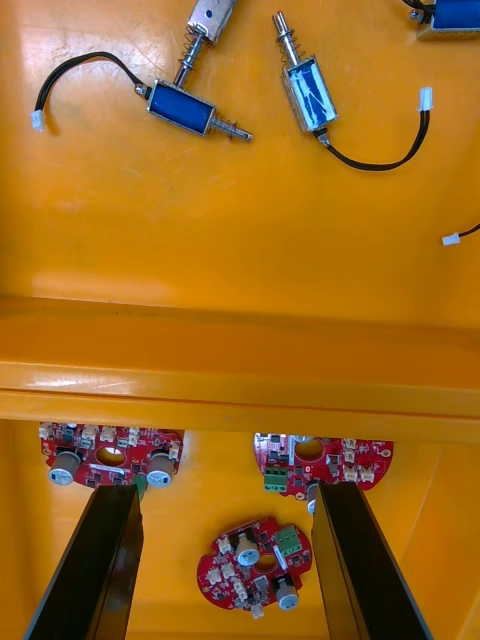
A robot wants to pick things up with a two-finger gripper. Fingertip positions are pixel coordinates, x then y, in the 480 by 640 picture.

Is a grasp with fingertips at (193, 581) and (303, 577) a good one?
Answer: Yes

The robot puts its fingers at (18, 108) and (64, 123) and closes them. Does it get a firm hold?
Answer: Yes

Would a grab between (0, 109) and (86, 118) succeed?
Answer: Yes

